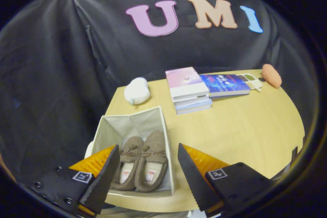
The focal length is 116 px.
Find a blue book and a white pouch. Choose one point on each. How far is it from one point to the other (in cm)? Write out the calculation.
Blue book: at (224, 85), depth ≈ 47.7 cm
White pouch: at (137, 91), depth ≈ 58.2 cm
Difference across the image ≈ 43.3 cm
Depth difference = 58.2 − 47.7 = 10.5 cm
Straight-line distance = √(difference across the image² + depth difference²) = √(43.3² + 10.5²) = 44.6 cm
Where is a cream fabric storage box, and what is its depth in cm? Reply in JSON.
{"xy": [132, 122], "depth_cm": 35.7}
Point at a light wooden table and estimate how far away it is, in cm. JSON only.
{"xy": [239, 128], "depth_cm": 34.7}
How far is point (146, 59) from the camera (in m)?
0.81
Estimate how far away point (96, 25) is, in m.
0.58
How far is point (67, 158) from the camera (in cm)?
42.4
